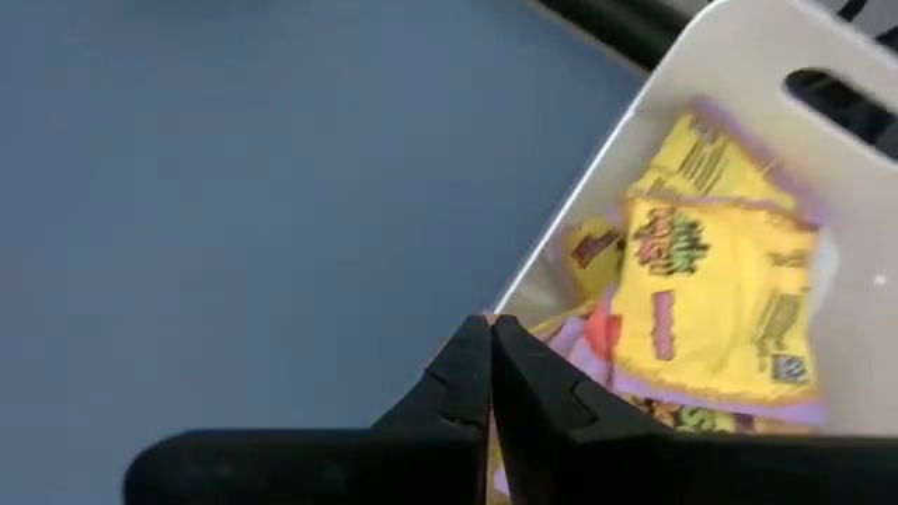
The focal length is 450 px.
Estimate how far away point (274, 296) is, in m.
0.207
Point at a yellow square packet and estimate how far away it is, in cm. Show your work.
Pixel: (712, 352)
Edge pixels: (710, 408), (741, 204)
Apparent size = √((741 − 710)² + (408 − 204)²) = 206 px
Real size ≈ 7.2 cm
Distance from the camera = focal length × real size ÷ apparent size = 450 × 7.2 ÷ 206 = 15.7 cm
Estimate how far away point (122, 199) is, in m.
0.210
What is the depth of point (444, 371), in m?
0.074
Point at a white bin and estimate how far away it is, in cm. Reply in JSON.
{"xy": [752, 39], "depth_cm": 14.1}
